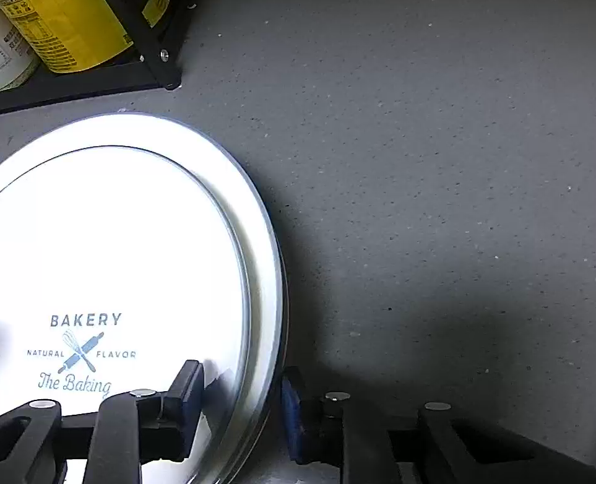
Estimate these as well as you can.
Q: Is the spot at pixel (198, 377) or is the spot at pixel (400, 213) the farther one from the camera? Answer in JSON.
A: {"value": "spot at pixel (400, 213)"}
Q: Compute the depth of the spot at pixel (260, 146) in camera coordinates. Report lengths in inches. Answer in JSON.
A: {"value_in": 9.0}
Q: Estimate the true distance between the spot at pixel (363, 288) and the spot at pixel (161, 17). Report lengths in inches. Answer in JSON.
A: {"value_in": 8.0}
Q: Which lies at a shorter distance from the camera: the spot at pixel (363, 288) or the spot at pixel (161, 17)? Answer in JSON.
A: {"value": "spot at pixel (363, 288)"}
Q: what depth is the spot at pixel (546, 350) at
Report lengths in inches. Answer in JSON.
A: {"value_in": 6.5}
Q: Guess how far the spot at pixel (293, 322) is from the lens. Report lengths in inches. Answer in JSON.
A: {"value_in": 7.4}
